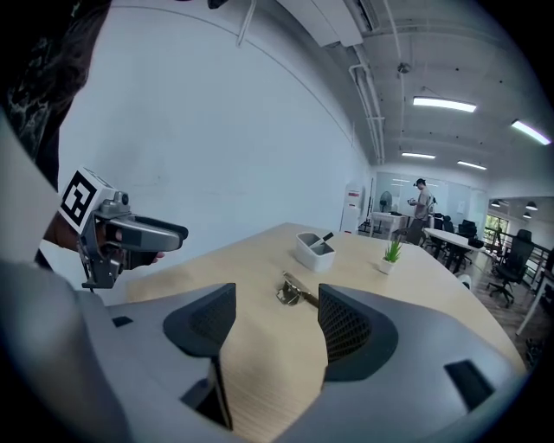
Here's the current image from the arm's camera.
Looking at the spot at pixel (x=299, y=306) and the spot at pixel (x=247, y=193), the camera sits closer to the spot at pixel (x=299, y=306).
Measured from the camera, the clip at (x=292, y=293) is 27.1 centimetres away.
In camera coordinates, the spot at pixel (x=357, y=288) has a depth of 30.5 centimetres.
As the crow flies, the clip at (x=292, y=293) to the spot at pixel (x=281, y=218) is 83.4 centimetres.
